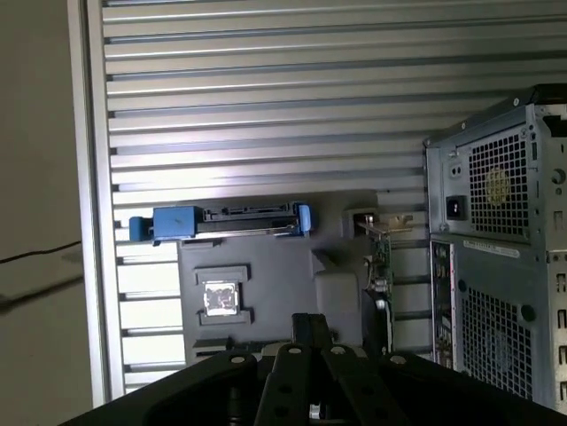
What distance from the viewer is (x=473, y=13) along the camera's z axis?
0.376 meters

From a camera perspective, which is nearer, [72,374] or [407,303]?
[407,303]

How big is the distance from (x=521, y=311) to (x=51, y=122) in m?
1.387

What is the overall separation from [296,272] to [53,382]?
1242 mm

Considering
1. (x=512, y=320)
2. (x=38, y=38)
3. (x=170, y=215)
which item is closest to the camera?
(x=170, y=215)

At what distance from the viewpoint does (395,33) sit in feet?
1.237

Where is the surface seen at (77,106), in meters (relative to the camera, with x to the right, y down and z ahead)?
(-0.224, -0.120, 0.376)

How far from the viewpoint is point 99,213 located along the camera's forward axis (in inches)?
15.02

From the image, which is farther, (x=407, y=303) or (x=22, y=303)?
(x=22, y=303)

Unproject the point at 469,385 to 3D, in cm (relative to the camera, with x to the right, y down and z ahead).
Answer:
(4.9, 4.5, 9.2)

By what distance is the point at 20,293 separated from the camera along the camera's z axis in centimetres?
117.4

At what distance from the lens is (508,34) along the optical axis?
1.236ft

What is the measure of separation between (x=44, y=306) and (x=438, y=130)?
4.338 feet

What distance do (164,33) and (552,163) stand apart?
0.376 m

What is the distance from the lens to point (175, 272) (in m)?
0.379

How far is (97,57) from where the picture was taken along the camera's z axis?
376mm

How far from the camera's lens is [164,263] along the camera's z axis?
0.379 m

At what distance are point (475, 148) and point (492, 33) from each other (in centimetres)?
16.8

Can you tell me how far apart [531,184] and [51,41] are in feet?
4.761

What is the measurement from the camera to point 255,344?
369 mm

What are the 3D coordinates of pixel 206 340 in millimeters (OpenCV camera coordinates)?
(-81, 130, 367)

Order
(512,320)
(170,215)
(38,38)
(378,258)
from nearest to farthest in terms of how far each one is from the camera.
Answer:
(170,215) < (512,320) < (378,258) < (38,38)

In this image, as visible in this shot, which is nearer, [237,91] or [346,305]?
[346,305]
